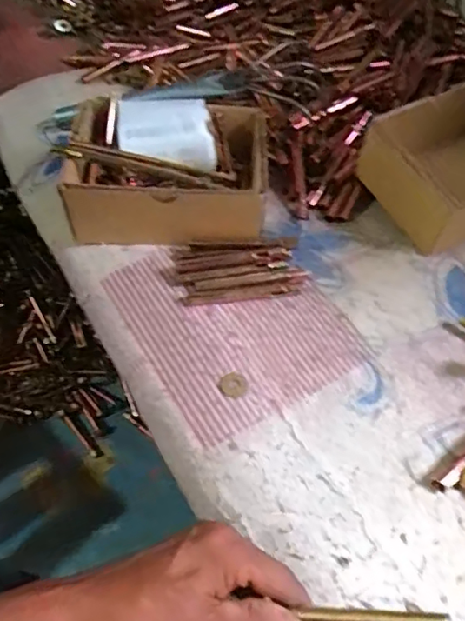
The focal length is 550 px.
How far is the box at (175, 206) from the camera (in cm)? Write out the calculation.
Edges: (61, 172), (268, 170)
True size ≈ 20.3 cm
Apparent size = √((268 - 61)² + (172 - 170)²) = 207 px
Distance from the camera = focal length · true size / apparent size = 550 · 20.3 / 207 = 53.9 cm
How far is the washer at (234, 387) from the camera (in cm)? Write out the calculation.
Edges: (217, 385), (247, 385)
True size ≈ 2.5 cm
Apparent size = 247 - 217 = 30 px
Distance from the camera = focal length · true size / apparent size = 550 · 2.5 / 30 = 45.8 cm
